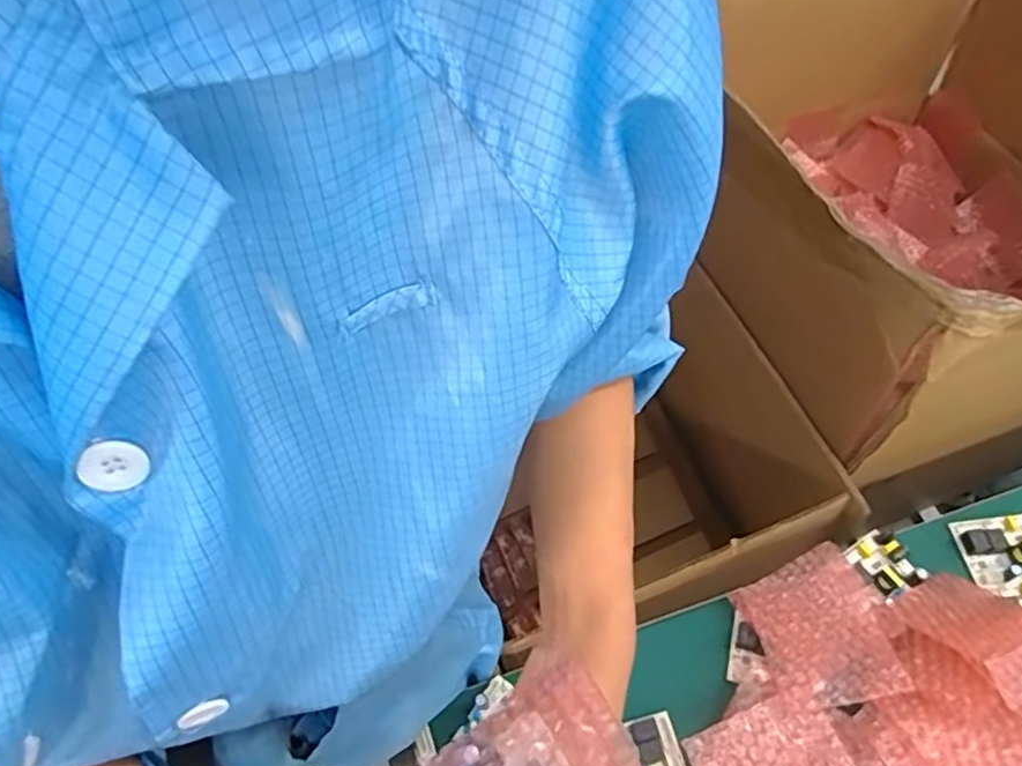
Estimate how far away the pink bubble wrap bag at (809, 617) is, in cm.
58.6
